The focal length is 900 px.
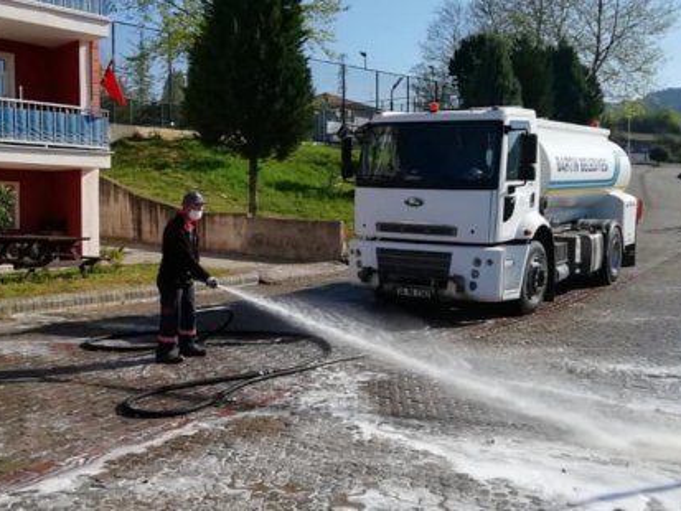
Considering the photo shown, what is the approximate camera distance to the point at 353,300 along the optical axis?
14891 mm

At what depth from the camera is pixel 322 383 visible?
8471mm

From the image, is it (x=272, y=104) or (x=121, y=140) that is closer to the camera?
(x=272, y=104)

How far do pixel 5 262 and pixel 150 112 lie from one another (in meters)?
23.1

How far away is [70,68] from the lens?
21.1 meters

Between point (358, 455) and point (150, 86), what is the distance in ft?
117

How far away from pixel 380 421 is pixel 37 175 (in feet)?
53.6

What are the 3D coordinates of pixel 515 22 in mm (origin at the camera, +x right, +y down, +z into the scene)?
(9769, -13074, 51143)

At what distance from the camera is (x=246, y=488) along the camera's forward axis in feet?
17.9

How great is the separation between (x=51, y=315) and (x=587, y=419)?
343 inches

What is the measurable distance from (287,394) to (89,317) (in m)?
6.02

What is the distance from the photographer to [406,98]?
4822cm

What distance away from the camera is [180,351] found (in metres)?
9.70

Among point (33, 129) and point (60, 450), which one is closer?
point (60, 450)

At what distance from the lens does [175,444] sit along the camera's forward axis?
641 centimetres

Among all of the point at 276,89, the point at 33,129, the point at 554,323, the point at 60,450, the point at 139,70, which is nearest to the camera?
the point at 60,450

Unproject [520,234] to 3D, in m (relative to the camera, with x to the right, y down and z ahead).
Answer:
(2.53, -0.29, 12.89)

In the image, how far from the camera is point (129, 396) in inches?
309

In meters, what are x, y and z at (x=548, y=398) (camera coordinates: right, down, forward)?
(1.80, 1.24, 7.95)

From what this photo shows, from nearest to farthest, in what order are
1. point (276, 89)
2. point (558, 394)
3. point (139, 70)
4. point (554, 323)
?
point (558, 394), point (554, 323), point (276, 89), point (139, 70)

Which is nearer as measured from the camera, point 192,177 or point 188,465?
point 188,465

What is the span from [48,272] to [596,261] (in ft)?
33.1

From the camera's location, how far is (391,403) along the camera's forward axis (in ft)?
25.4
